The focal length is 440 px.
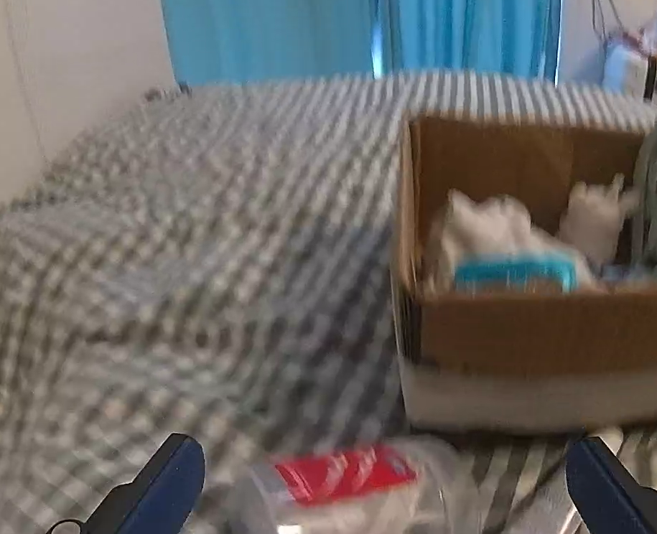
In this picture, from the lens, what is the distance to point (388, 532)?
0.127 metres

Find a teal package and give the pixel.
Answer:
[513,275]

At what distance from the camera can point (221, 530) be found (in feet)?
0.501

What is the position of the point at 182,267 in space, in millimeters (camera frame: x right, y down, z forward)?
(-107, -1, 314)

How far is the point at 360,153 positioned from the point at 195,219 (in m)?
0.166

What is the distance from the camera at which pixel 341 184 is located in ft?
1.243

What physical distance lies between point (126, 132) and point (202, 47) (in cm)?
48.1

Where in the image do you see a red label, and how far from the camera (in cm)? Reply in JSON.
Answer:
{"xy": [349, 475], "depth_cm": 13.8}

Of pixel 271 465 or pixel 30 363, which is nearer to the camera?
pixel 271 465

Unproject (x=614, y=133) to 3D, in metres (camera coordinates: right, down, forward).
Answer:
(0.199, -0.101, 0.258)

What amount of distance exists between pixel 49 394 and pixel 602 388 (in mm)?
305

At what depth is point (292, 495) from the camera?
0.416ft

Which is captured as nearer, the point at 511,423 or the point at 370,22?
the point at 511,423

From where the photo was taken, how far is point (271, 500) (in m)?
0.125

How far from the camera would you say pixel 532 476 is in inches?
6.96

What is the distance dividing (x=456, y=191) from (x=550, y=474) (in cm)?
19.8

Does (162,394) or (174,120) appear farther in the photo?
(174,120)

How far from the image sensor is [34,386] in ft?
0.822

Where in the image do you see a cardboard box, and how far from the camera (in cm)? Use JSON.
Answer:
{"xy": [603, 325], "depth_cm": 13.6}

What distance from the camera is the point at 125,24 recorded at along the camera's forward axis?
1.942 feet
